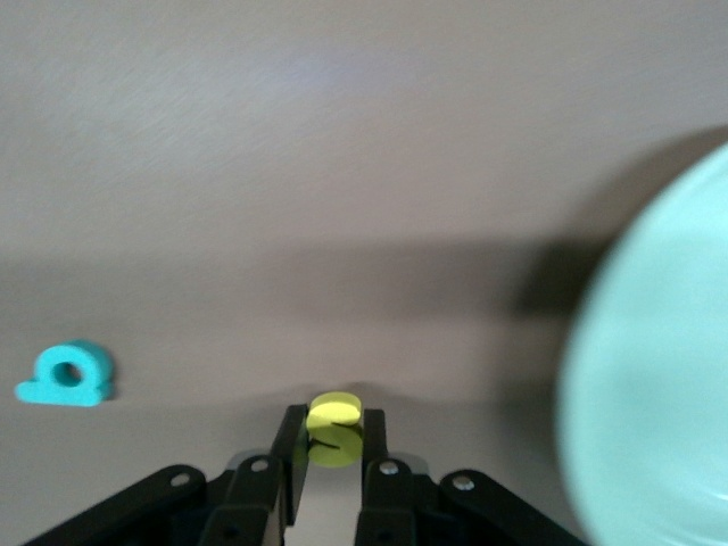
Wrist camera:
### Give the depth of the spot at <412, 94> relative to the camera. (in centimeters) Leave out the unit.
15.2

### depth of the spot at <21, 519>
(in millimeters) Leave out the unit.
186

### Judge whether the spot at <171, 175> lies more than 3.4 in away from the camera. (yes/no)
Yes.

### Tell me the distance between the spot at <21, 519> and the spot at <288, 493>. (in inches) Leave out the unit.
5.7

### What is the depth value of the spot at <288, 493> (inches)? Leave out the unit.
5.0

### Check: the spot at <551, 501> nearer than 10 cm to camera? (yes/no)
No.

